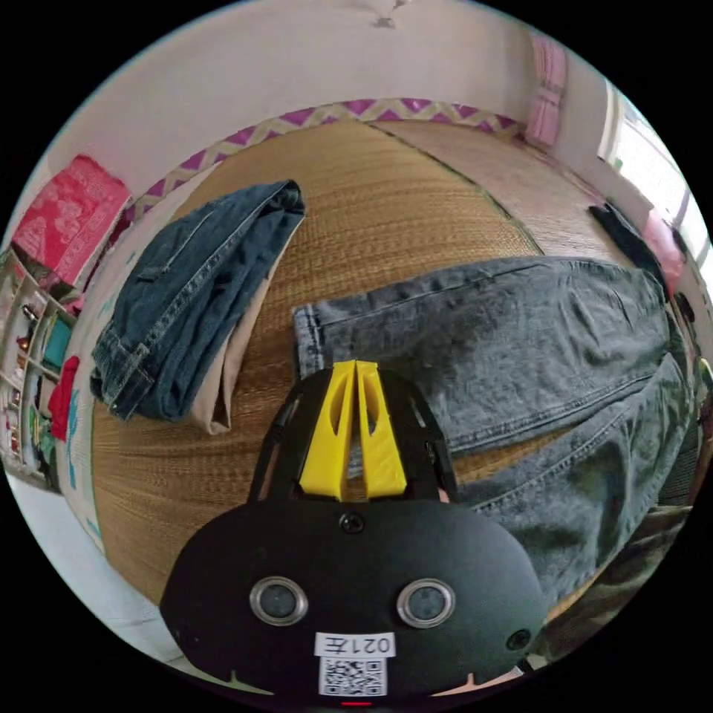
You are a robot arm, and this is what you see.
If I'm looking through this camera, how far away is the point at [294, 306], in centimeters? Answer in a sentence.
The point at [294, 306] has a depth from the camera of 29.9 cm.
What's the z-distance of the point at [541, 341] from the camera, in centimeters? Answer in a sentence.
From the lens, the point at [541, 341] is about 23.0 cm away.
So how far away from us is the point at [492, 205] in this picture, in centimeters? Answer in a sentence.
From the viewpoint of this photo, the point at [492, 205] is 36.9 cm away.
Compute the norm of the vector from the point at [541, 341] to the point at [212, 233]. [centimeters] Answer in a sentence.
In the real scene, the point at [541, 341] and the point at [212, 233] are separated by 51.3 cm, point to point.
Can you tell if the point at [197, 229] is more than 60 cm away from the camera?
Nope.
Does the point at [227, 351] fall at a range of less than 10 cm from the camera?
Nope.
